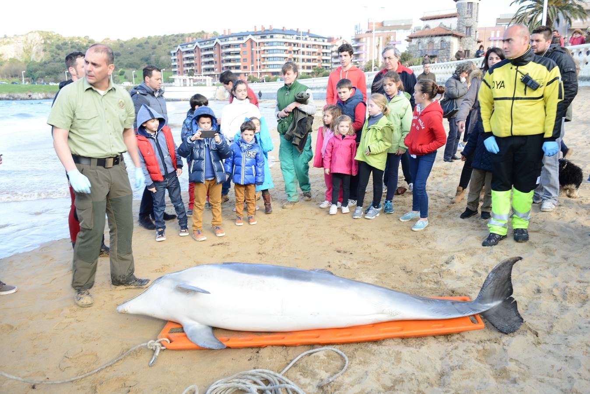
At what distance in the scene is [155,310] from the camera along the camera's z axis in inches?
147

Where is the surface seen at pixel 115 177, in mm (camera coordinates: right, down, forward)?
(-1904, -206, 4168)

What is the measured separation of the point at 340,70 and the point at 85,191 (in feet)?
16.7

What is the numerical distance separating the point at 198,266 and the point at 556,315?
329cm

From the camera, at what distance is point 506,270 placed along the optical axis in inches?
133

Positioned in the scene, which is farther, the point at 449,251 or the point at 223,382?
the point at 449,251

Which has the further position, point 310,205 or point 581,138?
point 581,138

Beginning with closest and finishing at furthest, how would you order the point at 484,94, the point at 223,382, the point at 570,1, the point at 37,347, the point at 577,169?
the point at 223,382 → the point at 37,347 → the point at 484,94 → the point at 577,169 → the point at 570,1

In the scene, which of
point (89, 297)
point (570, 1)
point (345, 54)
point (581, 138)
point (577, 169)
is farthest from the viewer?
point (570, 1)

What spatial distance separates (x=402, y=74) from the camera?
24.4 feet

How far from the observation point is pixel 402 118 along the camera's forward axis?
651cm

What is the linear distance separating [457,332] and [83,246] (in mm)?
3734

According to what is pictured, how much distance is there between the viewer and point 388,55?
711 centimetres

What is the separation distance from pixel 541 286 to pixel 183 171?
10209 mm

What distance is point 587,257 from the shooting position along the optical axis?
4.38 metres

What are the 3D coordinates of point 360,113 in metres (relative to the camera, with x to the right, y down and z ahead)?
(1.15, -1.47, 6.92)

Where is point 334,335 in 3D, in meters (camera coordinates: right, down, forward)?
(0.33, 1.17, 3.33)

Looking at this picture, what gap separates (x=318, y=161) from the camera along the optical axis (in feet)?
23.8

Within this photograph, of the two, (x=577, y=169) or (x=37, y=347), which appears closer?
(x=37, y=347)

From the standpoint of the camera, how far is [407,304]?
3.41 m

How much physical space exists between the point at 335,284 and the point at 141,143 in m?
3.67

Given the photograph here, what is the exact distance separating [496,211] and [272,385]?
144 inches

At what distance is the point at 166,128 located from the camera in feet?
19.6
